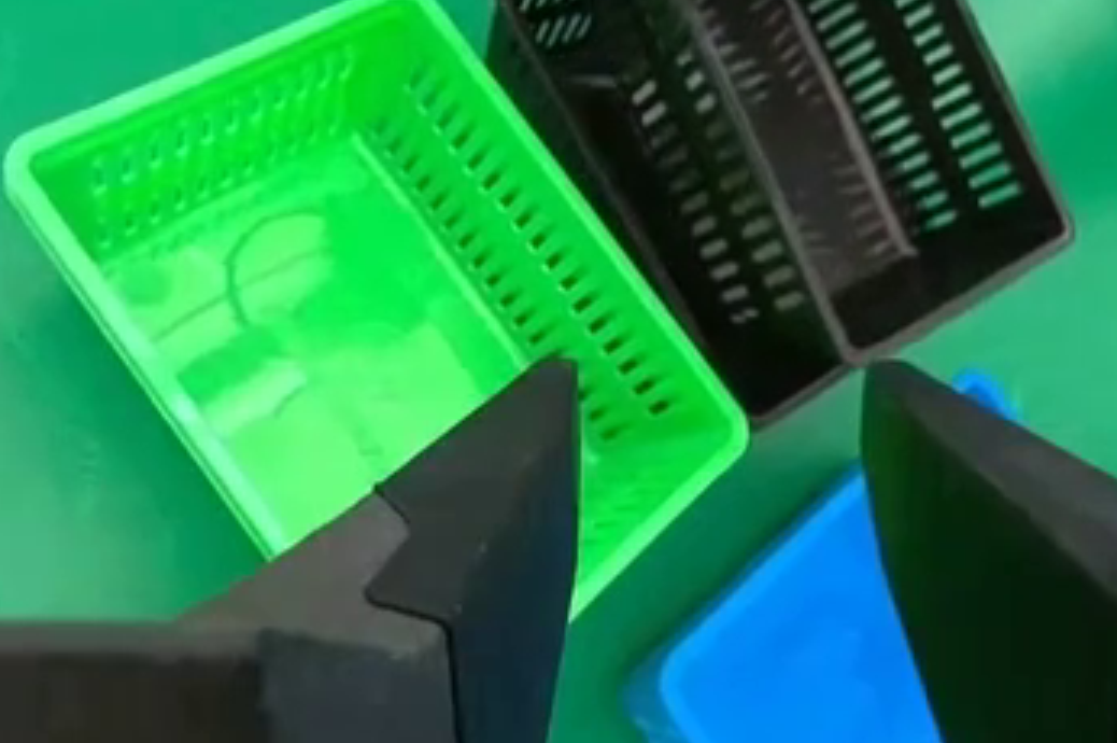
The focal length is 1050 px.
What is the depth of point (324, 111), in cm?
29.4
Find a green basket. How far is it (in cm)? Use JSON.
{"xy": [376, 276], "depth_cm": 30.2}
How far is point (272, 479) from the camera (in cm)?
26.9
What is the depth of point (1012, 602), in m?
0.073
